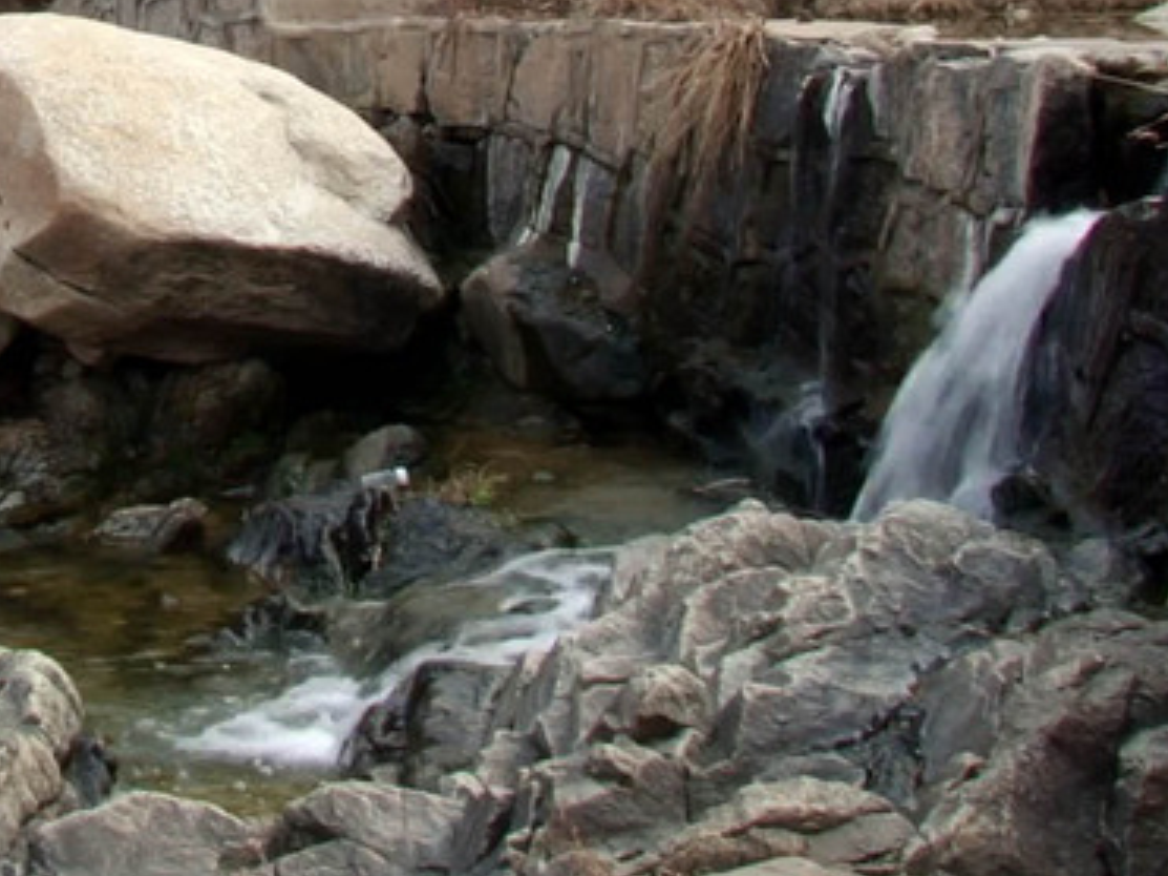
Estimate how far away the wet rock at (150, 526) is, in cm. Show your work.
Endpoints: (90, 537), (209, 521)
Physical size ≈ 32.0 cm
Size in the image = sqrt((209 - 90)^2 + (537 - 521)^2) = 120 px
Focal length ≈ 2260 px
Distance = focal length * physical size / size in the image = 2260 * 32.0 / 120 = 602.7 cm
